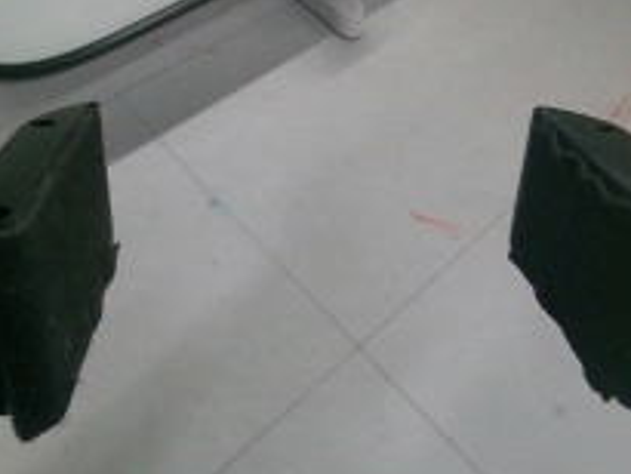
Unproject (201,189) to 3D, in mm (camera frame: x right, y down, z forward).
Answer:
(-29, -12, 167)

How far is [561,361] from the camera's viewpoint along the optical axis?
0.163m

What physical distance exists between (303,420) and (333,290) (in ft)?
0.105

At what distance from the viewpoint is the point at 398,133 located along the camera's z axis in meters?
0.190

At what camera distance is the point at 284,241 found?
0.164 metres

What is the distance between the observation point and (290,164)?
0.176m

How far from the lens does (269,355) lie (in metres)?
0.149

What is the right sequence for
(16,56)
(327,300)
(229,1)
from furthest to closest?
(229,1), (327,300), (16,56)

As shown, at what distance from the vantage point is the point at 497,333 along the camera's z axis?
163mm

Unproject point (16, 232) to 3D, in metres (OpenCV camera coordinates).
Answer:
(-0.034, -0.001, 0.074)

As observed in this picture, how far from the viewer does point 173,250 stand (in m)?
0.157

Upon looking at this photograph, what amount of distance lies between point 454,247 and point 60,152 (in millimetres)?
109

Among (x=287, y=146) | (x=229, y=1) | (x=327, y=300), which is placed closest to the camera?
(x=327, y=300)

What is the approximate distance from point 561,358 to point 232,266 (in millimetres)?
81

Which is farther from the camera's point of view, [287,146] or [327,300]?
[287,146]

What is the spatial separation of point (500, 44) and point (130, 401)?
159mm

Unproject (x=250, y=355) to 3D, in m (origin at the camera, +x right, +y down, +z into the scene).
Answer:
(-0.014, 0.026, 0.148)

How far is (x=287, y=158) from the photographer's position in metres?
0.177

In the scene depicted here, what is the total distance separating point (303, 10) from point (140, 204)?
88mm

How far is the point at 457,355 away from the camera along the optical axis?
15.8 cm

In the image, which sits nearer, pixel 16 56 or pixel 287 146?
pixel 16 56

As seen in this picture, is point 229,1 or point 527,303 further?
point 229,1

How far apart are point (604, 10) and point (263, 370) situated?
0.181 metres
